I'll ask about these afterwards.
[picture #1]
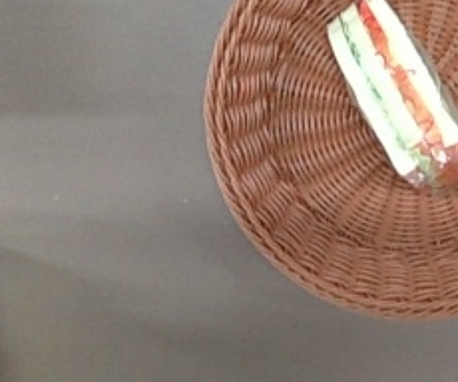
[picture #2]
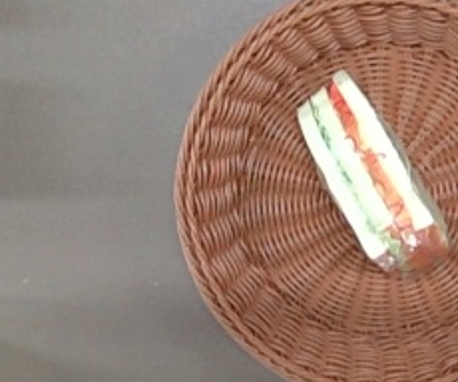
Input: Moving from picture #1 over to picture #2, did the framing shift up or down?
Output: up
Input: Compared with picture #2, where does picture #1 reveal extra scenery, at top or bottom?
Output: bottom
